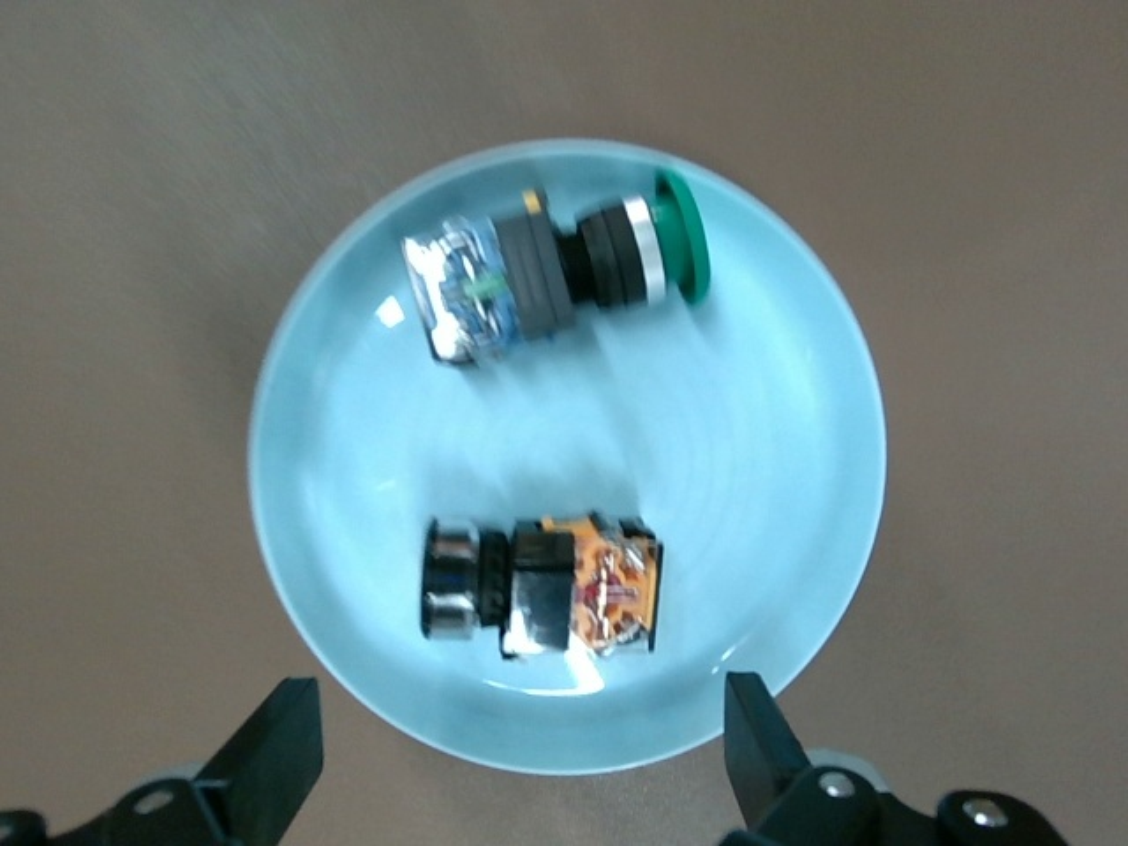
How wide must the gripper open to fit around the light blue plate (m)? 0.184 m
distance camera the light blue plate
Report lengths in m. 0.215 m
